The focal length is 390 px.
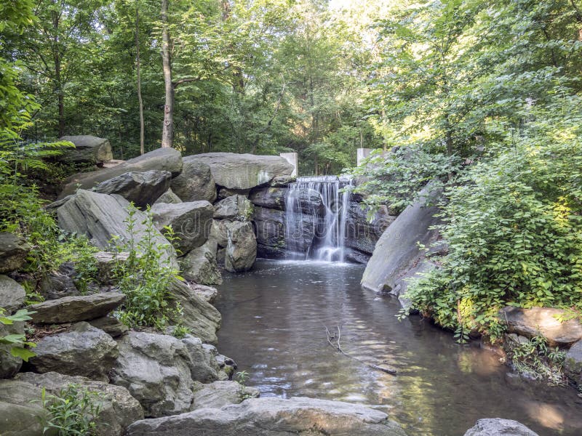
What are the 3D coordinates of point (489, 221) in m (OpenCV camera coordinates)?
(2.75, 0.06, 5.37)

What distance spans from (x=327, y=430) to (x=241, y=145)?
17925 millimetres

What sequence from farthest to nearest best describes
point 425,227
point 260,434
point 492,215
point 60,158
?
point 60,158
point 425,227
point 492,215
point 260,434

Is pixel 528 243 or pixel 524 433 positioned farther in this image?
pixel 528 243

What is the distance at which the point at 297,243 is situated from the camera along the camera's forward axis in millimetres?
14492

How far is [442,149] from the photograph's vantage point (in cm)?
822

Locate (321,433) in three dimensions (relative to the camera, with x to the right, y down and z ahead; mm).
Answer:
(209, 1457, 2627)

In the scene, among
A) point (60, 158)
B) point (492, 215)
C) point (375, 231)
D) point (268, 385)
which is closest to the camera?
point (268, 385)

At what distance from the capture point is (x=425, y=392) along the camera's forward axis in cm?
423

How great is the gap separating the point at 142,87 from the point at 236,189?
5.86 m

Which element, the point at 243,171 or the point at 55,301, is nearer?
the point at 55,301

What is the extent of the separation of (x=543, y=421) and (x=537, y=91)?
584 cm

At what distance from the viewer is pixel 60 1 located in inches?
452

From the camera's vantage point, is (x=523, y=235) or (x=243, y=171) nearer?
(x=523, y=235)

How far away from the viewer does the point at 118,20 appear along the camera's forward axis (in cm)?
1408

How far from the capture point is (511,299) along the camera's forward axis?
207 inches

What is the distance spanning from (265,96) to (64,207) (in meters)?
14.2

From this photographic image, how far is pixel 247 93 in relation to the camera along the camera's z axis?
22078mm

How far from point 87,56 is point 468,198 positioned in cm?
1186

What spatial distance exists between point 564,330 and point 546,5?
568cm

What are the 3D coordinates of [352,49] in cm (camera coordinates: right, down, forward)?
(361, -990, 2288)

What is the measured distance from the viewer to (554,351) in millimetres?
4504

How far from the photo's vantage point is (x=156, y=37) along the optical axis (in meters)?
14.3
